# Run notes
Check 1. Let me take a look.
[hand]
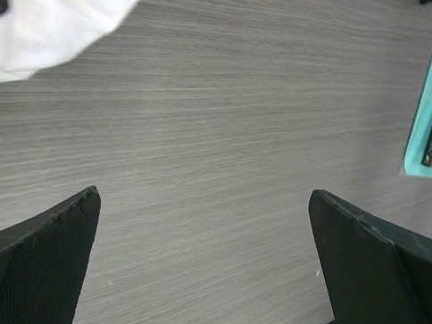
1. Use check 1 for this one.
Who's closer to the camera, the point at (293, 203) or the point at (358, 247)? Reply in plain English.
In the comparison between the point at (293, 203) and the point at (358, 247), the closer to the camera is the point at (358, 247).
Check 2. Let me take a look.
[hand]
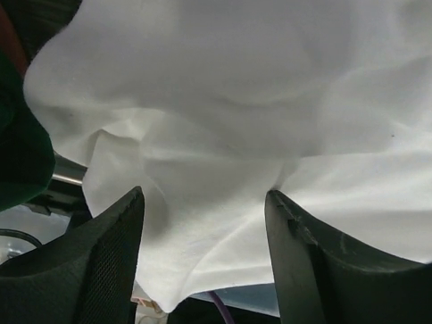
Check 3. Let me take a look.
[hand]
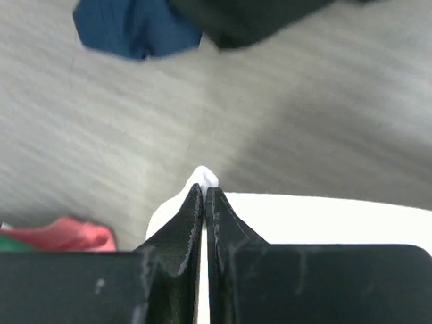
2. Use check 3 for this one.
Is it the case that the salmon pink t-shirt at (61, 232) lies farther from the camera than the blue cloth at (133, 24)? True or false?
True
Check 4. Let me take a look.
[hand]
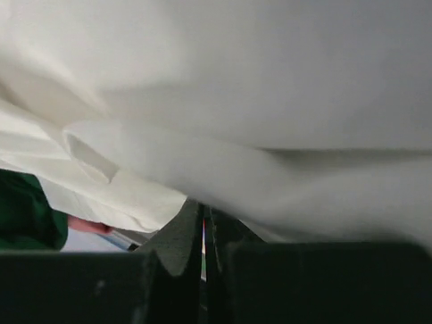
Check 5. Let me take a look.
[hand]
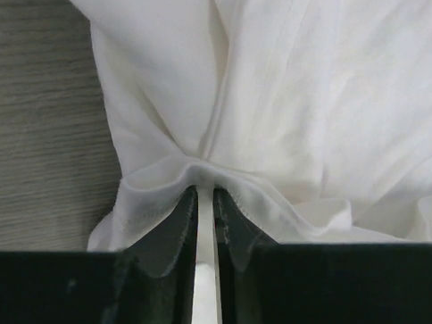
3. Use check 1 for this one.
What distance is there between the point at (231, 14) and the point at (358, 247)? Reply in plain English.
From the point at (231, 14) to the point at (358, 247) it is 23.8 cm.
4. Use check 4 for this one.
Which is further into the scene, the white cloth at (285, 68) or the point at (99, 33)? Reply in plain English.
Depth comparison of the white cloth at (285, 68) and the point at (99, 33): the farther is the point at (99, 33).
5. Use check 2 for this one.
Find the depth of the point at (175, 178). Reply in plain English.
The estimated depth of the point at (175, 178) from the camera is 13.2 cm.
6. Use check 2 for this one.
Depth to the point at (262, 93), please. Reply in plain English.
Seen from the camera, the point at (262, 93) lies at a depth of 10.1 cm.
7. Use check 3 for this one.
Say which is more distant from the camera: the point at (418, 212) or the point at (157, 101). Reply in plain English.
Between the point at (418, 212) and the point at (157, 101), the object deeper in the scene is the point at (157, 101).
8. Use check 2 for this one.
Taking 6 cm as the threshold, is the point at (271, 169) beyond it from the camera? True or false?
True
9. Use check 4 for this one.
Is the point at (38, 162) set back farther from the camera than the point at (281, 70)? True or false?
True
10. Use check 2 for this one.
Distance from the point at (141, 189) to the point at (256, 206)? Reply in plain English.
The distance from the point at (256, 206) to the point at (141, 189) is 4.7 cm.
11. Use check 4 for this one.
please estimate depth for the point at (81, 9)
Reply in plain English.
In camera coordinates, the point at (81, 9) has a depth of 10.2 cm.
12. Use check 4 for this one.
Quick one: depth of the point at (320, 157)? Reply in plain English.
Relative to the camera, the point at (320, 157) sits at a depth of 10.0 cm.
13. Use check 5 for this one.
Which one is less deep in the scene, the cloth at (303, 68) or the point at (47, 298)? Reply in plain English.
Looking at the cloth at (303, 68) and the point at (47, 298), what sits nearer the lens is the point at (47, 298).
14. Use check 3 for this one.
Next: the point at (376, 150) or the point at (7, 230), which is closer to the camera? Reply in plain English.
Between the point at (376, 150) and the point at (7, 230), the one closer to the camera is the point at (376, 150).
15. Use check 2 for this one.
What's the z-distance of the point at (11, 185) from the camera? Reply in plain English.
The camera depth at the point at (11, 185) is 12.4 cm.
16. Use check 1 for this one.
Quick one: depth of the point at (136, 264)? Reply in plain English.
Along the camera's viewing axis, the point at (136, 264) is 29.7 cm out.
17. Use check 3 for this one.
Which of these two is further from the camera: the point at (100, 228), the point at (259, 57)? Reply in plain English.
Seen from the camera, of the point at (100, 228) and the point at (259, 57) the further one is the point at (100, 228).
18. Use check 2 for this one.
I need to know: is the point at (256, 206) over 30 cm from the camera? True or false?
False
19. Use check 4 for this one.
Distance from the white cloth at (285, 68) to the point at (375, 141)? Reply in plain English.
A string stretched from the point at (375, 141) to the white cloth at (285, 68) would measure 2.8 cm.
